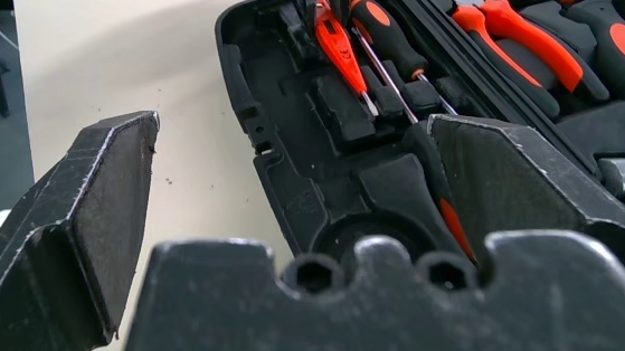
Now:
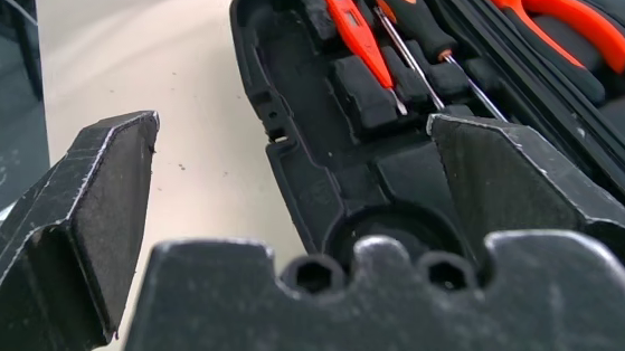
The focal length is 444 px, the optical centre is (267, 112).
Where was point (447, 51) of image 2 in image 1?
[420, 71]
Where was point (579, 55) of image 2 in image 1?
[537, 75]
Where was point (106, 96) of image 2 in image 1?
[91, 111]
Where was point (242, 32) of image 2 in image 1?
[227, 50]
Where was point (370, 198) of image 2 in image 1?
[352, 207]
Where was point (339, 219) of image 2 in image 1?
[323, 227]
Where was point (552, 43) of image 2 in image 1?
[514, 63]
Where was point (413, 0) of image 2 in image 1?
[387, 22]
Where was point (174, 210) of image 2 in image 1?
[162, 222]
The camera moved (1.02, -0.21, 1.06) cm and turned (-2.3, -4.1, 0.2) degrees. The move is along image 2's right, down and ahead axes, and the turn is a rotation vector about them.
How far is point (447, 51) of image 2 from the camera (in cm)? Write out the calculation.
Same point in image 1: (420, 71)
Lens distortion: small
Without the rotation = (420, 71) rotated by (2.3, 4.1, -0.2) degrees = (457, 51)
Shift in x = 457 - 447 = 10 px
Pixels from centre = 457 - 267 = 190 px
Depth = (focal length * move right - pixels from centre * move ahead) / shift = (444 * 1.02 - 190 * 1.06) / 10 = (452.88 - 201.4) / 10 = 251.48 / 10 = 25.1 cm
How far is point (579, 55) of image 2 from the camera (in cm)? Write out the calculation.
Same point in image 1: (537, 75)
Lens distortion: small
Without the rotation = (537, 75) rotated by (2.3, 4.1, -0.2) degrees = (584, 54)
Shift in x = 584 - 579 = 5 px, too small to triangulate
Depth ~ 24.6 cm
